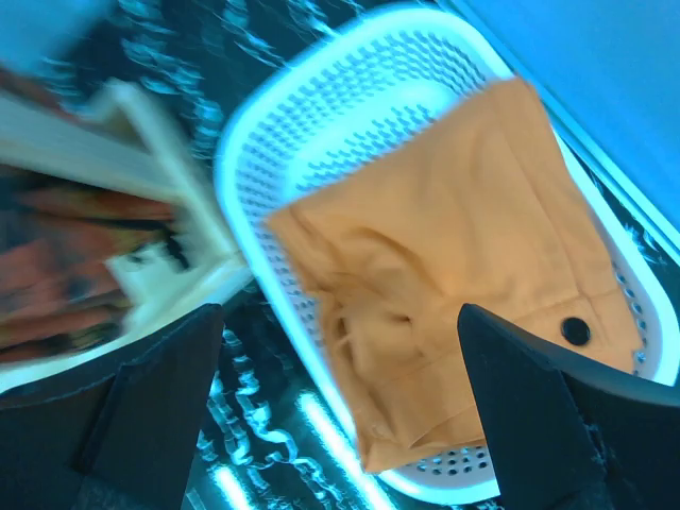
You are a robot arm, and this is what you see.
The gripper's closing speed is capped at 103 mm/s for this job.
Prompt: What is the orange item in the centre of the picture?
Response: A piece of folded fabric

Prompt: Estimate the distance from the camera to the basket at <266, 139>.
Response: About 37.0 centimetres.

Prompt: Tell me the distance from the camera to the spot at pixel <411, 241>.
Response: About 33.0 centimetres.

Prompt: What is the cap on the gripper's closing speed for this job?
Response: The gripper's closing speed is capped at 103 mm/s.

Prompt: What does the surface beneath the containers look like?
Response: It is a dark surface with a pale, marble-like pattern and bright reflections.

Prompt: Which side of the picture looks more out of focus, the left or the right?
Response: The left side

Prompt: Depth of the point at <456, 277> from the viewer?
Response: About 32.9 centimetres.

